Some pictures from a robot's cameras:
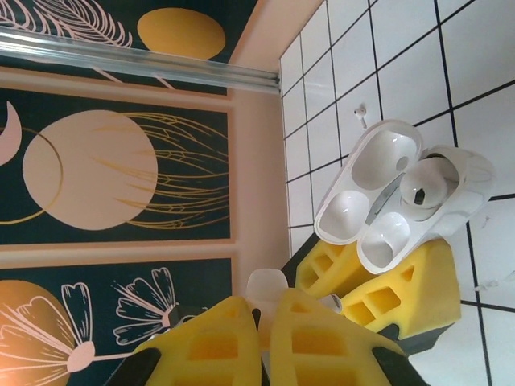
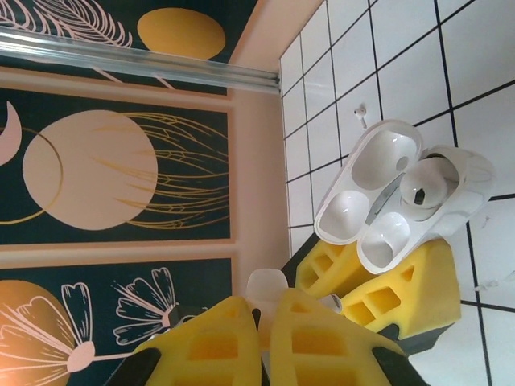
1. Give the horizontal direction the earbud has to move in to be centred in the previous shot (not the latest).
left
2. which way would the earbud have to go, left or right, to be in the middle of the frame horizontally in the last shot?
left
